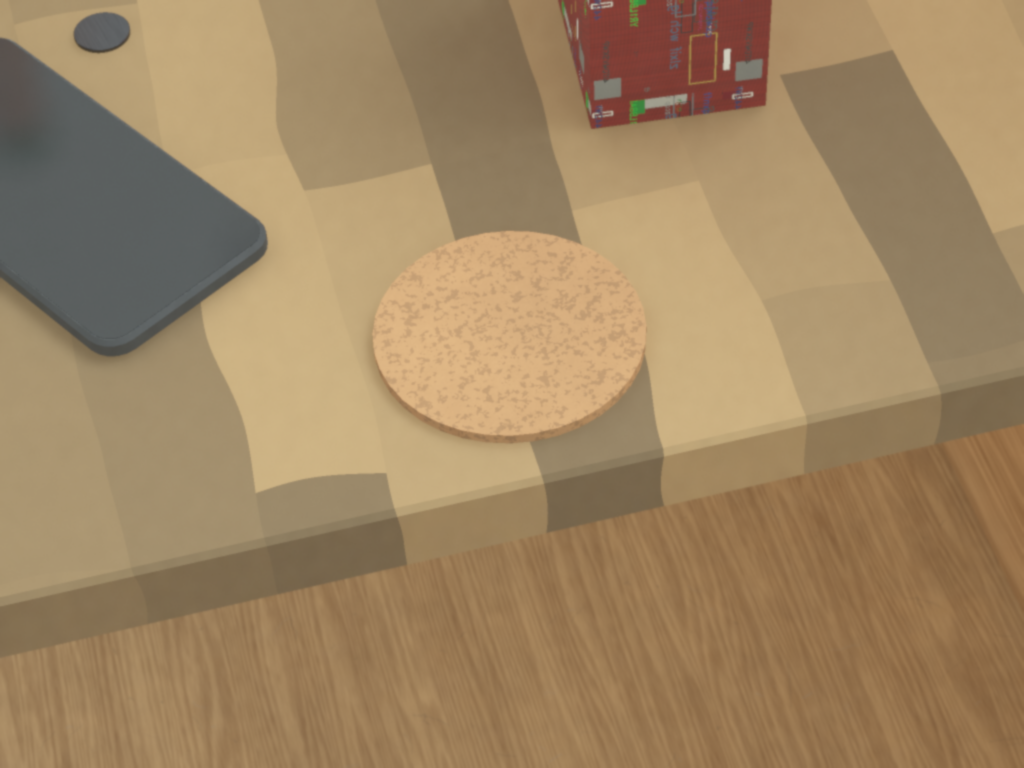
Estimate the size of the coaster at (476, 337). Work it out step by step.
Real span ≈ 9.0 cm
Endpoints: (373, 337), (645, 337)
Span in pixels = 645 - 373 = 272 px
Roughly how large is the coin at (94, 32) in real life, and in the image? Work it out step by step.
Real span ≈ 2.1 cm
Endpoints: (74, 32), (130, 32)
Span in pixels = 130 - 74 = 56 px
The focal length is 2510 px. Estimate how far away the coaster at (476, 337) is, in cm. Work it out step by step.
Depth = focal length · real span / span in pixels = 2510 · 9.0 / 272 = 83.1 cm
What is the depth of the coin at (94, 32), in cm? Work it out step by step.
Depth = focal length · real span / span in pixels = 2510 · 2.1 / 56 = 94.1 cm
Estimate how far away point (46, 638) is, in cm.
79.0
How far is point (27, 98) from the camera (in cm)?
90.7
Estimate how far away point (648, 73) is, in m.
0.88
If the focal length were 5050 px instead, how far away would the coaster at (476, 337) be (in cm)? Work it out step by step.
Depth = focal length · real span / span in pixels = 5050 · 9.0 / 272 = 167.1 cm
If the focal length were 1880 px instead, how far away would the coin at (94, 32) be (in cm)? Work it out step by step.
Depth = focal length · real span / span in pixels = 1880 · 2.1 / 56 = 70.5 cm
